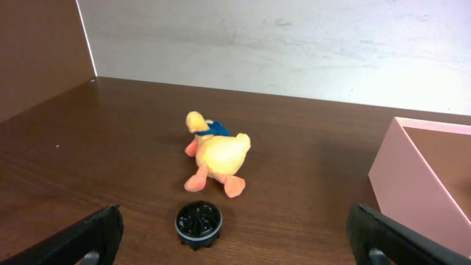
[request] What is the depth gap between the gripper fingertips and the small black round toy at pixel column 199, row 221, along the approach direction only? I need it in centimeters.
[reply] 12.0 centimeters
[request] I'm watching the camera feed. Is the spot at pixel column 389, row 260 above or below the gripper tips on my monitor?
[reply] Below
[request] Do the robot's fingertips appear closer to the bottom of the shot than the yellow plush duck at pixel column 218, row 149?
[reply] Yes
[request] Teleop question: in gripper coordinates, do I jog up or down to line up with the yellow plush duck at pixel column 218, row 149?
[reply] Down
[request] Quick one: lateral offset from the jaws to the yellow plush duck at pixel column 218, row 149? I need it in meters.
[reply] 0.024 meters left
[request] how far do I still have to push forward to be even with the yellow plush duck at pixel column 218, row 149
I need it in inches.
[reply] 8.2 inches
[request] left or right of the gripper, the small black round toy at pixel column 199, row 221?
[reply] Left
